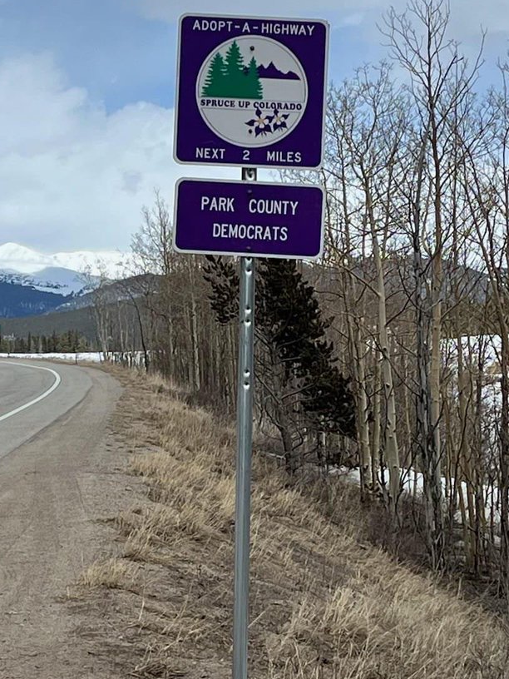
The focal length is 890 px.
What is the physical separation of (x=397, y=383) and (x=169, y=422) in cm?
931

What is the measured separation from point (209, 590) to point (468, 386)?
15.6 meters

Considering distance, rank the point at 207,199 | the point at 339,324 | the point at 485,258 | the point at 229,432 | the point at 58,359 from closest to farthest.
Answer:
1. the point at 207,199
2. the point at 485,258
3. the point at 229,432
4. the point at 339,324
5. the point at 58,359

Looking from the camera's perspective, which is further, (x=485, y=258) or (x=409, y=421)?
(x=409, y=421)

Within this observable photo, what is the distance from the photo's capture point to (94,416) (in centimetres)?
1910

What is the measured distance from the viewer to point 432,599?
8.92 meters

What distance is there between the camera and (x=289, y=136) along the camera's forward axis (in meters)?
3.50

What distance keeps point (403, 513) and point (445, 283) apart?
5414 millimetres

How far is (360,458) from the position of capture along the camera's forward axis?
2361cm

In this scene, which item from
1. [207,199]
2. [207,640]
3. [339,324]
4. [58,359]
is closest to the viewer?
[207,199]

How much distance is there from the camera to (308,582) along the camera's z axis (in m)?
7.57

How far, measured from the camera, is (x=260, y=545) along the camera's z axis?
8600 millimetres

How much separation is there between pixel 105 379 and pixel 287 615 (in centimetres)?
3089

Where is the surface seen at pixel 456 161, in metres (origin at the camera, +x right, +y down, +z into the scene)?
(3.78, -3.35, 16.93)

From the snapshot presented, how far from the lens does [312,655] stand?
500 centimetres

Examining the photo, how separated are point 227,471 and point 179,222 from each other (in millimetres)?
10550

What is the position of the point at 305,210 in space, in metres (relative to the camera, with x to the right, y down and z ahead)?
(0.20, -0.50, 3.46)

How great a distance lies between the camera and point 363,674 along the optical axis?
4.60 meters

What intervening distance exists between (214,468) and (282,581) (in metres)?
6.18

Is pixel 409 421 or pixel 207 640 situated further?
pixel 409 421

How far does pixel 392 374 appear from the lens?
25.1m

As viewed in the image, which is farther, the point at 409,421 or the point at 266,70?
the point at 409,421

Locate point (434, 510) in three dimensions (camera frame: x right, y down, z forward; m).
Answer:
(3.58, 3.40, 17.86)
